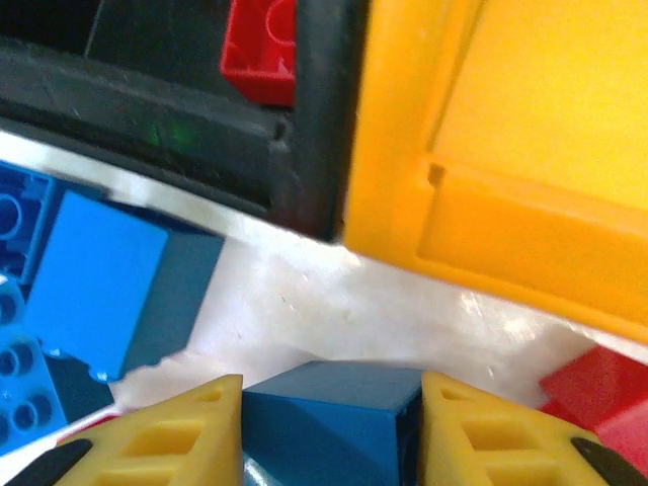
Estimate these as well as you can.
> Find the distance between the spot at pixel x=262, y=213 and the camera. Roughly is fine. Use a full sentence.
From the lens, the spot at pixel x=262, y=213 is about 0.09 m away.
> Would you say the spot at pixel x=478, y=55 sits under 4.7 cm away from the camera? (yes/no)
no
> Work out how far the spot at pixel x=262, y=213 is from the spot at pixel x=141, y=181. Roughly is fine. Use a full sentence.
As the crow flies, the spot at pixel x=262, y=213 to the spot at pixel x=141, y=181 is 0.07 m.
